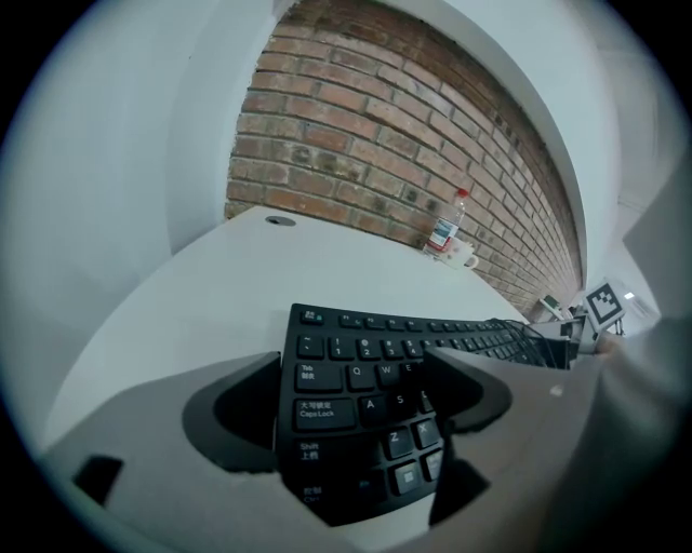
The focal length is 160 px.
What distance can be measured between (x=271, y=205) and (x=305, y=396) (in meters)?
0.446

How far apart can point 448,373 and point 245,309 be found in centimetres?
15.6

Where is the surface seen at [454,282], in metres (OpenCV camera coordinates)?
(0.267, 0.020, 0.375)

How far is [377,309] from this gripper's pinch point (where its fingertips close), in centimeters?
8.9

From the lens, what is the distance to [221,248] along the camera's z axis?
0.188 m

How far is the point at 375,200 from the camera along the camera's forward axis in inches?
16.91

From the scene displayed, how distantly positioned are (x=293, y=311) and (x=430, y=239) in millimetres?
462

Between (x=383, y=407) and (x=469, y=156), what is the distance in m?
0.653

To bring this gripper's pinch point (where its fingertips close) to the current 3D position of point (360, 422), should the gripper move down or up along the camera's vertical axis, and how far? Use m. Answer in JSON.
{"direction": "down", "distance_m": 0.026}

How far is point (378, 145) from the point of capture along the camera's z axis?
351mm

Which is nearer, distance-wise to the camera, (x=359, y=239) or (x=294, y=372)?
(x=294, y=372)

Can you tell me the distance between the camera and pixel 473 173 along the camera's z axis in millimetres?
410

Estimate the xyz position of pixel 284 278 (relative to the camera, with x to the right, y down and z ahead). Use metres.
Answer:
(-0.077, 0.004, 0.186)

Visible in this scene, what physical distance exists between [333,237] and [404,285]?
0.185m

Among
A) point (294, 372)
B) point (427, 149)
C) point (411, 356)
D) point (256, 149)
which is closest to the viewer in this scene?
point (294, 372)

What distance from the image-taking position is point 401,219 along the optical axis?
0.470 metres

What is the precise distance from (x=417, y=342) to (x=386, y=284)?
0.462ft

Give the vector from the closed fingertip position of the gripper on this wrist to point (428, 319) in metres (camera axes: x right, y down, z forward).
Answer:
(0.063, -0.013, 0.026)

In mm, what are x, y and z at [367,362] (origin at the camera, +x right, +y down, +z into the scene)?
(11, 58, 100)

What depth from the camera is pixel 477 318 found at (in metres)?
0.259

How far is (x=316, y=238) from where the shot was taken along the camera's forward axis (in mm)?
318

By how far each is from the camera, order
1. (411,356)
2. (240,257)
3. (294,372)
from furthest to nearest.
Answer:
(240,257)
(411,356)
(294,372)

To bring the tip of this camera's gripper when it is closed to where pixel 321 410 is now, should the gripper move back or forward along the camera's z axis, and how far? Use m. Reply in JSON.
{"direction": "back", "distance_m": 0.041}

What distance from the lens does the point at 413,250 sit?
49.2 cm

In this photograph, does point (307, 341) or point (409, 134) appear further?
point (409, 134)

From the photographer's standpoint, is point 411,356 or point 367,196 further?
point 367,196

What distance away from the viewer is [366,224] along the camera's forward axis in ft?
1.517
